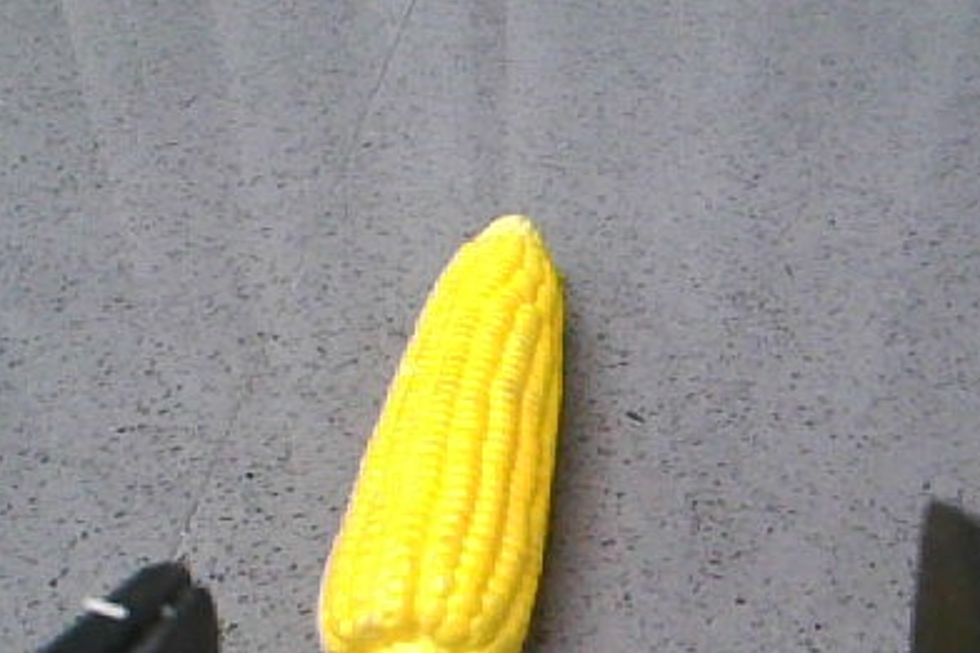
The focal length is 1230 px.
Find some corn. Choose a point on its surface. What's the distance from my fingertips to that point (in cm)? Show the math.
Where the fingertips would meet: pixel (581, 644), depth ≈ 11.7 cm
Corn: pixel (433, 571), depth ≈ 27.9 cm
Ahead = object depth - fingertip depth = 27.9 - 11.7 = 16.2 cm
Right of the fingertips ≈ -2.9 cm
Down from the fingertips ≈ 2.8 cm
Straight-line distance = sqrt(ahead^2 + right^2 + down^2) = sqrt(16.2^2 + (-2.9)^2 + 2.8^2) = 16.7 cm
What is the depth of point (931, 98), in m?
0.549
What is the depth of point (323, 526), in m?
0.347
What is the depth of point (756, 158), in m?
0.506
